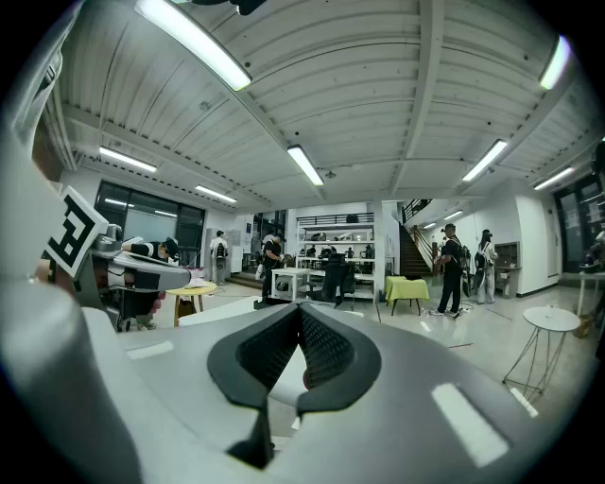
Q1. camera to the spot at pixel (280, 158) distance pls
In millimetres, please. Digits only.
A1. 2502

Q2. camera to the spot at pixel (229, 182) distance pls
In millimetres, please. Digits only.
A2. 3294

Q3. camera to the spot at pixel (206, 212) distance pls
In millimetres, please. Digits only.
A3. 4635

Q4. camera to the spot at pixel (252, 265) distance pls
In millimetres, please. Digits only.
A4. 5924

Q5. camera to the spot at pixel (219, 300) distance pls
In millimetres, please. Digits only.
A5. 2812

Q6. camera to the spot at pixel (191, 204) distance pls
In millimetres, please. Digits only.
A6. 4211

